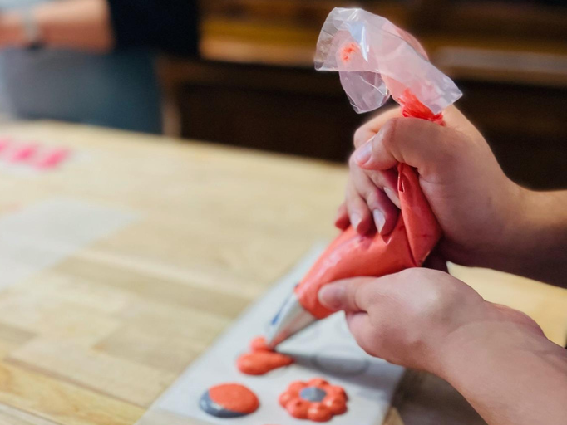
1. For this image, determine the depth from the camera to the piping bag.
66.2 cm
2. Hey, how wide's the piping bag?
10.3 cm
